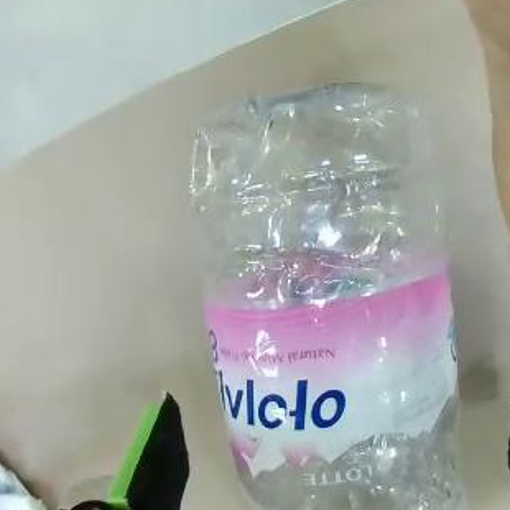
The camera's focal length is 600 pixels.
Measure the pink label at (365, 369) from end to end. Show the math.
Real size ≈ 4.6 cm
Edges: (219, 390), (454, 357)
Size in pixels = √((454 − 219)² + (390 − 357)²) = 237 px
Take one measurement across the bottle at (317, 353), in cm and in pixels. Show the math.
Real size ≈ 4.6 cm
Edges: (215, 366), (453, 338)
Size in pixels = √((453 − 215)² + (366 − 338)²) = 240 px
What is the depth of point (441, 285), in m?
0.110
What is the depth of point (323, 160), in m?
0.100
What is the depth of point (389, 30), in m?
0.142
